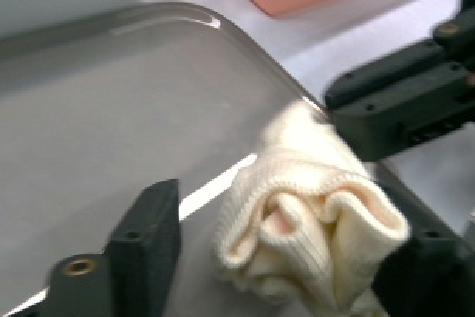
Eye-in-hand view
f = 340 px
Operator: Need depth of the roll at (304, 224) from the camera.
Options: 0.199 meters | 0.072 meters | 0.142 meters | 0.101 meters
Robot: 0.072 meters
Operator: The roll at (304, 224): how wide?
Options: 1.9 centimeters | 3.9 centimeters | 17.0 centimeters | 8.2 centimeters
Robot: 3.9 centimeters
